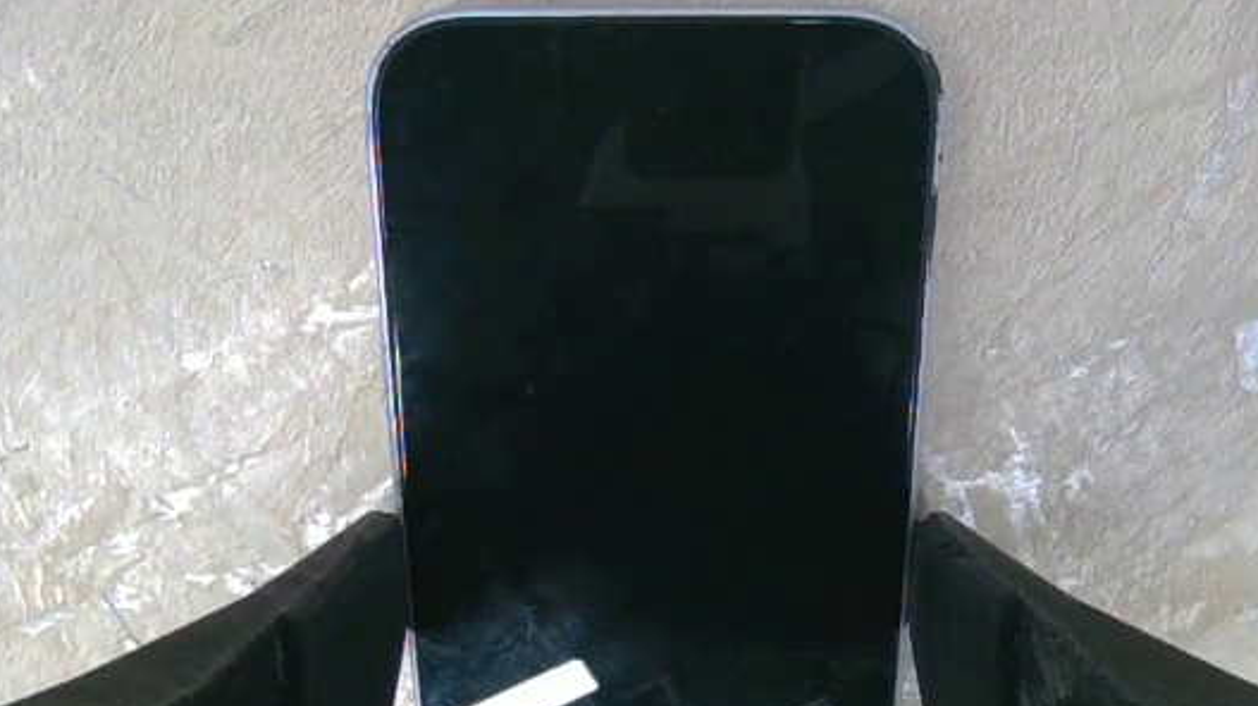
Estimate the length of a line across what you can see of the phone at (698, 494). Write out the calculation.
Physical size: about 7.0 cm
Edge pixels: (399, 494), (913, 494)
Size in the image = 913 - 399 = 514 px
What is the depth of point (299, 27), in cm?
13.0
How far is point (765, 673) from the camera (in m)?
0.150
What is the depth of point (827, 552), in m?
0.144
